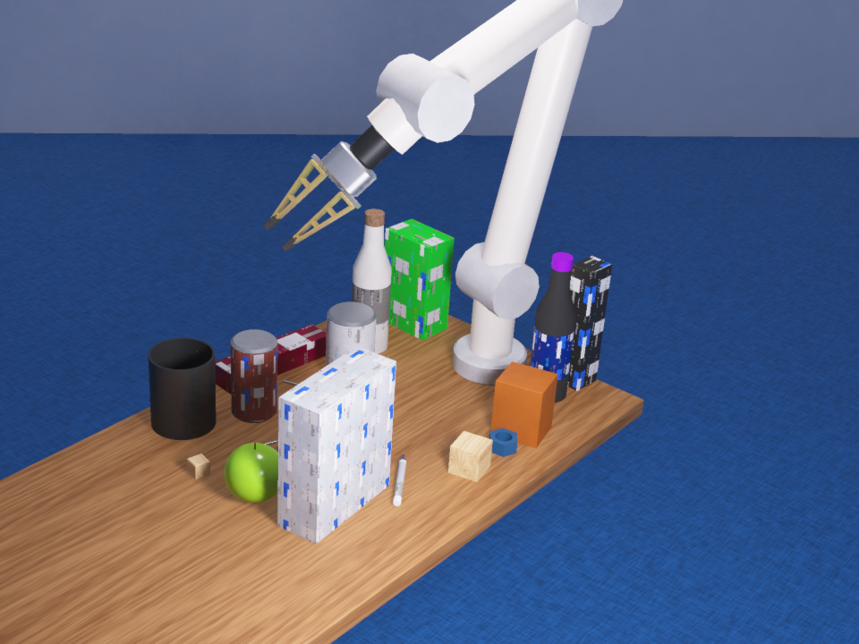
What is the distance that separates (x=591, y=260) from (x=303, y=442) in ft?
1.935

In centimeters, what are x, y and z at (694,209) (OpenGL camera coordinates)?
(87.9, 37.2, -452.3)

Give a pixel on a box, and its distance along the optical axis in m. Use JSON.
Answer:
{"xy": [419, 277], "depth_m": 2.161}

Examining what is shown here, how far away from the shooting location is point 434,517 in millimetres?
1791

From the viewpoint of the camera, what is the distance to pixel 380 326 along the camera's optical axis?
2137mm

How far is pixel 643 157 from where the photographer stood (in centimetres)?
491.1

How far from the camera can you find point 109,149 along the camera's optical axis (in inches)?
183.92

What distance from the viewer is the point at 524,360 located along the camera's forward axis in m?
2.107

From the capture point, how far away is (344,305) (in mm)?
2060

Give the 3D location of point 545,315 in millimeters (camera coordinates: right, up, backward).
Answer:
(170, 10, -1997)

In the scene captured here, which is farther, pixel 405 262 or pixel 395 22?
pixel 395 22

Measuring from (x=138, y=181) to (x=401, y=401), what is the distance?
2.642 meters

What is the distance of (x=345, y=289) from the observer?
3.867 metres

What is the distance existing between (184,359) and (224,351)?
158.1 cm

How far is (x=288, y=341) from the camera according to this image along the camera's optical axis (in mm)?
2102

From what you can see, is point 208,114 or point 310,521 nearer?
point 310,521

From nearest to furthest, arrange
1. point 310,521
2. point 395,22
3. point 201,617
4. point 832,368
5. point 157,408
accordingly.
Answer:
point 201,617 < point 310,521 < point 157,408 < point 832,368 < point 395,22

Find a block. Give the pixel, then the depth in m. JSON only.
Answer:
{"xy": [199, 466], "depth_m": 1.825}

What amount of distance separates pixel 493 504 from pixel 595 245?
2.490 meters
